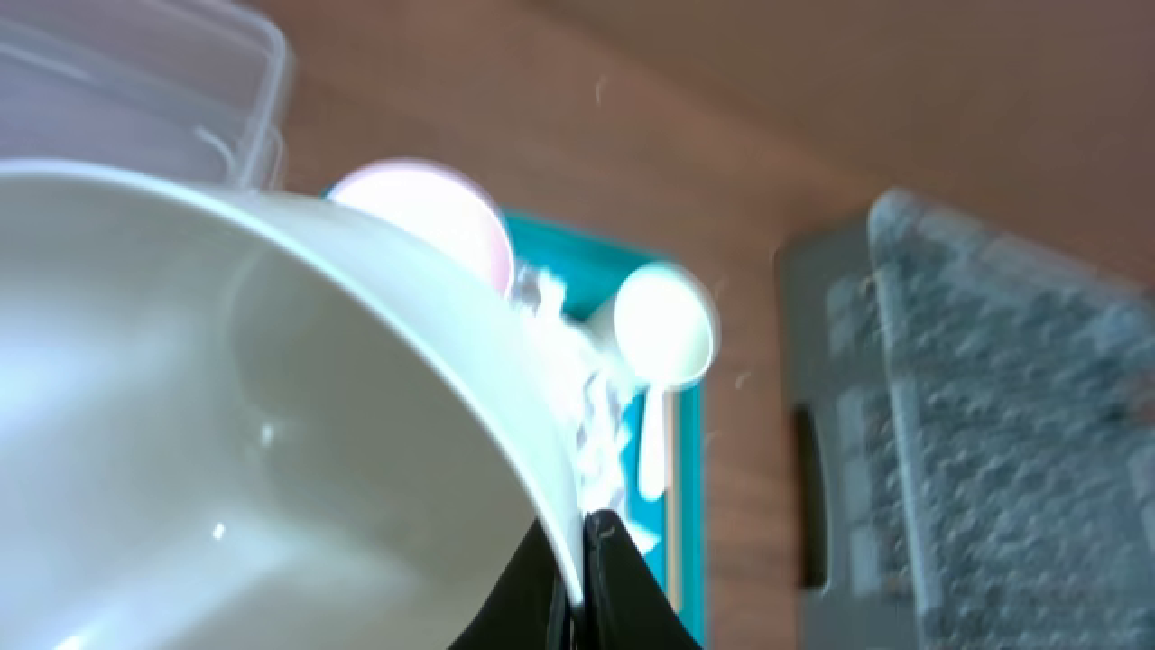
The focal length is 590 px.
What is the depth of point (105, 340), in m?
0.105
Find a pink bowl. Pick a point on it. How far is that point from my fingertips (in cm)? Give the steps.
Where the fingertips would meet: pixel (573, 534), depth ≈ 9.5 cm
Pink bowl: pixel (415, 192), depth ≈ 37.4 cm
Ahead = object depth - fingertip depth = 37.4 - 9.5 = 27.9 cm
Right of the fingertips ≈ -10.4 cm
Down from the fingertips ≈ -12.0 cm
Straight-line distance = √(ahead² + right² + down²) = √(27.9² + (-10.4)² + (-12.0)²) = 32.1 cm
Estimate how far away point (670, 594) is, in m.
0.414
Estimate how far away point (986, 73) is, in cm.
53.2
